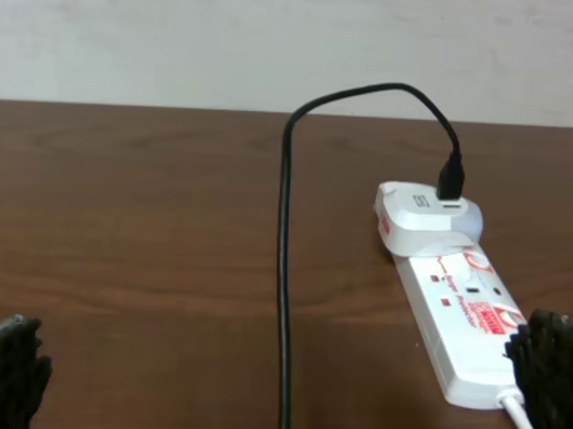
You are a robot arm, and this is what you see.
**Question:** How far are the pincers' tips from the white plastic adapter located at (468,315)?
[A] 468 mm [B] 243 mm [C] 126 mm
**Answer:** B

